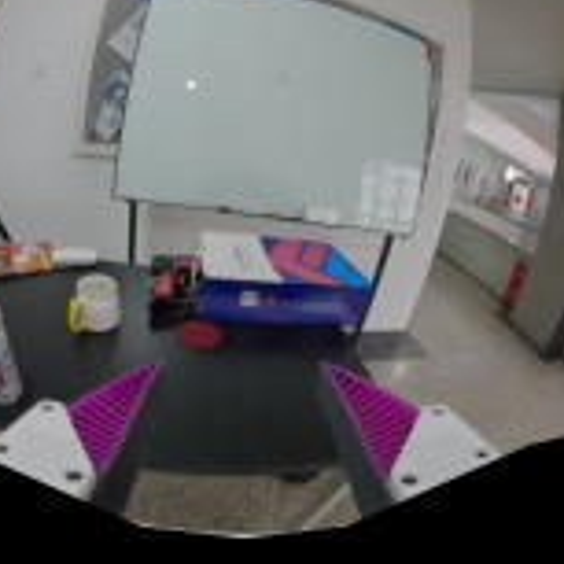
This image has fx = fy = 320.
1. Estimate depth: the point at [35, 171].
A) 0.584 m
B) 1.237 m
B)
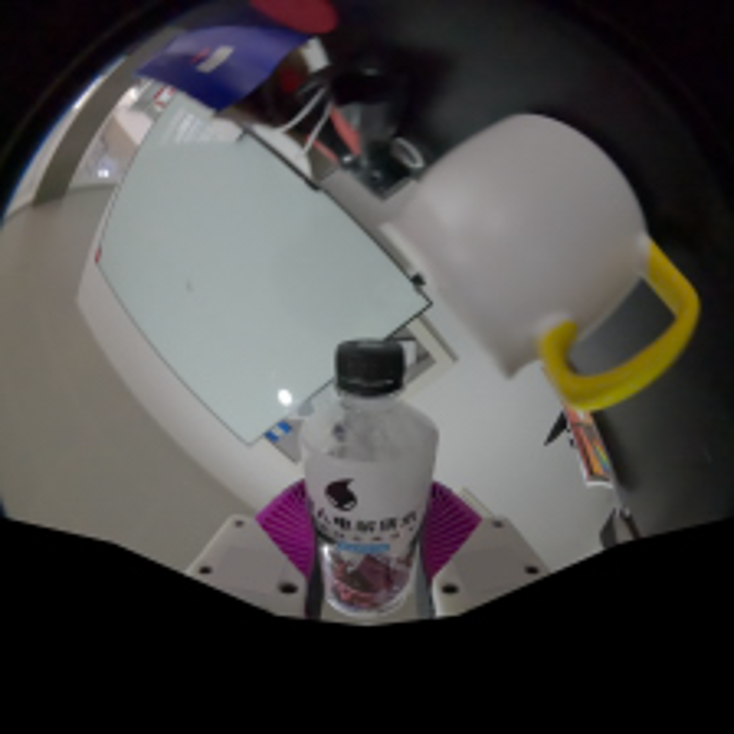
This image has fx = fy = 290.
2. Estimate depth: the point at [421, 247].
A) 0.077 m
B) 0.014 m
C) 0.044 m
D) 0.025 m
A)
